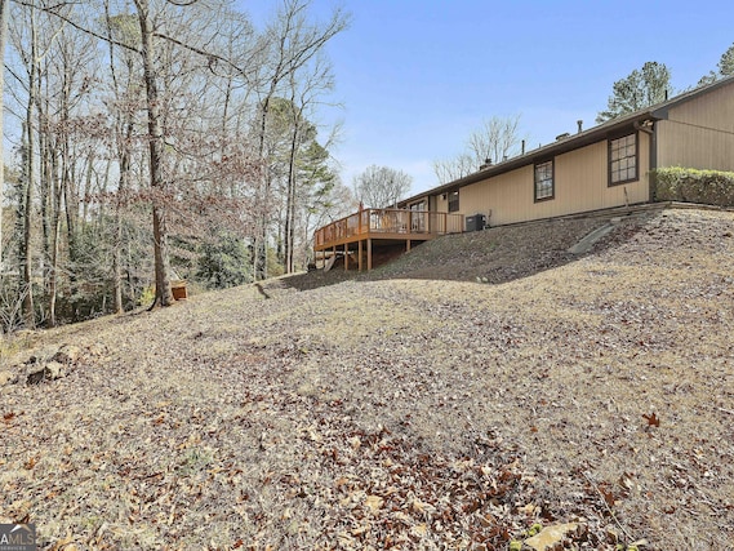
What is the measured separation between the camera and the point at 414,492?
3.00 m

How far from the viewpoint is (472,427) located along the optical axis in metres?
3.62

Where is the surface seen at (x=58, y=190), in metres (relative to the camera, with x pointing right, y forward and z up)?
(-11.80, 15.22, 3.26)

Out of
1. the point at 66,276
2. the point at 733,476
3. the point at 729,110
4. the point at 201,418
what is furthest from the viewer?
the point at 66,276

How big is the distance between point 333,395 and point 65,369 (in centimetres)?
458

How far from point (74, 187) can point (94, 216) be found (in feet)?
9.57

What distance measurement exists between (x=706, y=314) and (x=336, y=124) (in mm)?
23113

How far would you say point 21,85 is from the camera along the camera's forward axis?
1324cm

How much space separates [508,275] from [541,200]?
5.30 meters

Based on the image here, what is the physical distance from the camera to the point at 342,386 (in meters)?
4.75

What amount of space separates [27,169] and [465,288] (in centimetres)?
1450

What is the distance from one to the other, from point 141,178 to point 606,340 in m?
12.9

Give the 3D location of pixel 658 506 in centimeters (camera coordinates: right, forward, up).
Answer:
(186, 254, -147)

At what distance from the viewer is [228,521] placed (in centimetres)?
282

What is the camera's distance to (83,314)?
15.0m

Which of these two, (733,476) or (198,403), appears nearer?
(733,476)

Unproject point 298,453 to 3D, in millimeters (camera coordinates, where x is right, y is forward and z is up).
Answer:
(-613, 3569, -1597)

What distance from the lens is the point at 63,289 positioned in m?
14.6

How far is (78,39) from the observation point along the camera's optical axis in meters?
13.9

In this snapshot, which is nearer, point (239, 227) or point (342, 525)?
point (342, 525)

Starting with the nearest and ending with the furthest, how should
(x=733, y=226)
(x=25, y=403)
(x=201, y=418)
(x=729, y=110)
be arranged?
(x=201, y=418)
(x=25, y=403)
(x=733, y=226)
(x=729, y=110)

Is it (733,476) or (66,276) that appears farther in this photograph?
(66,276)

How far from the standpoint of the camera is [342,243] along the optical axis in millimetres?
15795
